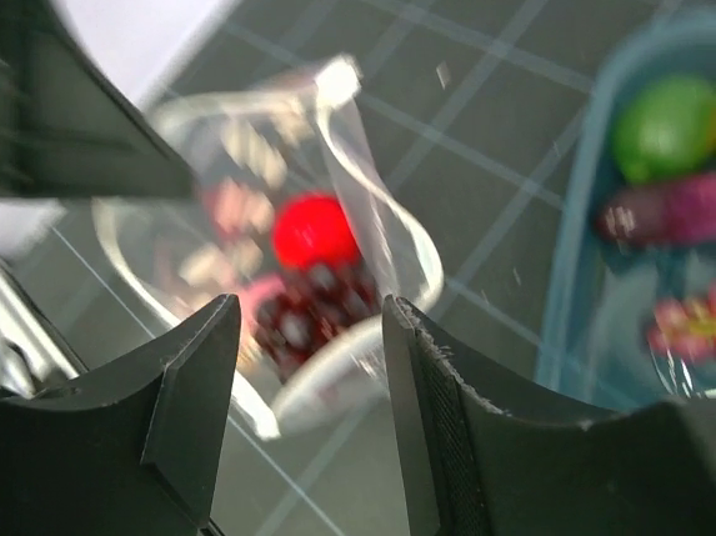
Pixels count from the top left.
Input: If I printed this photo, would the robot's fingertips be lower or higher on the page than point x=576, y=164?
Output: lower
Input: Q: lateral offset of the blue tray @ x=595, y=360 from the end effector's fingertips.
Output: right 8.3 inches
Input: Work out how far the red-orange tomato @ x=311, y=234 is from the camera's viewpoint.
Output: 15.6 inches
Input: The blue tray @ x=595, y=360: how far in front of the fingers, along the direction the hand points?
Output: 3.4 inches
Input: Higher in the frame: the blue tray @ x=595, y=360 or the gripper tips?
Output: the gripper tips
